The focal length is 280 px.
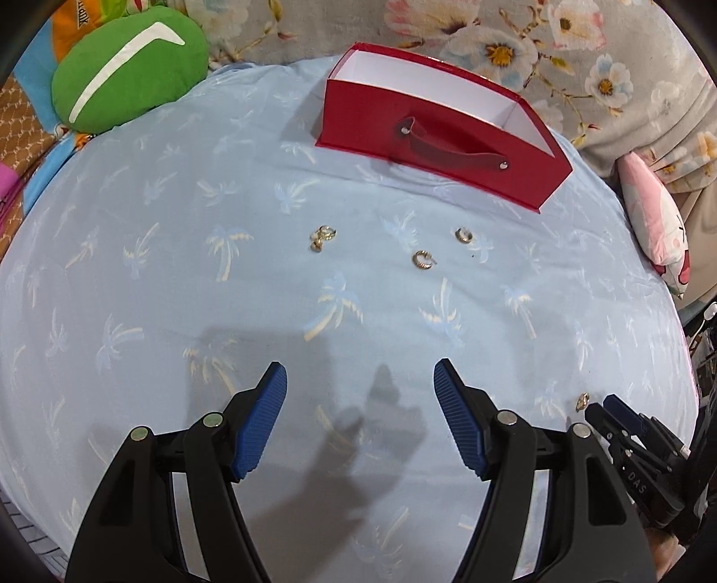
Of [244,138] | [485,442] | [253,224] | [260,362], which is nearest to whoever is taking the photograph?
[485,442]

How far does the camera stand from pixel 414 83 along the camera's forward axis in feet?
1.299

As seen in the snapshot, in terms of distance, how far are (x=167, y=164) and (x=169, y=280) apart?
17.7 cm

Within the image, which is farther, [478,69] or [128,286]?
[478,69]

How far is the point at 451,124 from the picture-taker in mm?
254

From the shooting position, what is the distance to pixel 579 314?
0.803 feet

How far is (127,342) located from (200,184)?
0.566ft

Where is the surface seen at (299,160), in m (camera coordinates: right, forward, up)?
(-0.066, 0.279, 0.146)

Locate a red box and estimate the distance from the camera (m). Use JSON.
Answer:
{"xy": [372, 130], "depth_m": 0.279}

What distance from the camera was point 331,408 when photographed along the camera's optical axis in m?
0.159

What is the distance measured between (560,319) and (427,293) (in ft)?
0.531

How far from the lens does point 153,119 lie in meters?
0.307

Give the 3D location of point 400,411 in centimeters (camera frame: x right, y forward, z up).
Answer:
(2.7, 16.5, -7.8)

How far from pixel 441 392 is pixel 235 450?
0.280 feet

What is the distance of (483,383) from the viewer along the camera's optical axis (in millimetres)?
184

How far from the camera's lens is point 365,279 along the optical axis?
0.212m

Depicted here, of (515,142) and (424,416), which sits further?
(515,142)

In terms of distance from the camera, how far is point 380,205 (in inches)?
10.26
